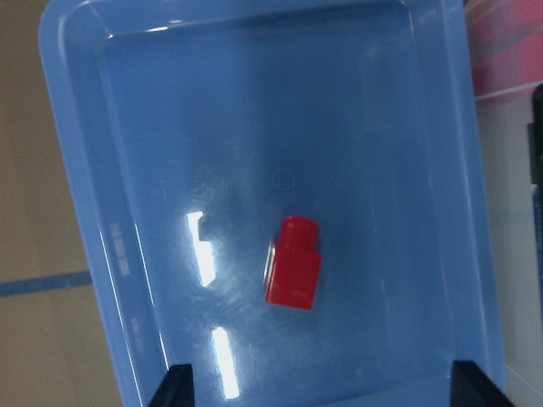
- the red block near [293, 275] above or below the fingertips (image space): above
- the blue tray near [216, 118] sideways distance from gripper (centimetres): left: 6.1
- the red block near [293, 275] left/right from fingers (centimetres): left: 0.9
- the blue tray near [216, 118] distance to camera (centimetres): 28.6
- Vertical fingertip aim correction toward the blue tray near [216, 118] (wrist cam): up
